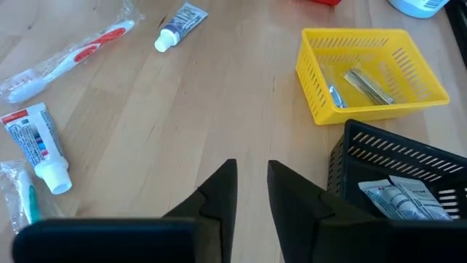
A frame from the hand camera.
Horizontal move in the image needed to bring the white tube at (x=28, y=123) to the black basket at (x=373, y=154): right.
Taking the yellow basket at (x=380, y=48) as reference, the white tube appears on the left side in the photo.
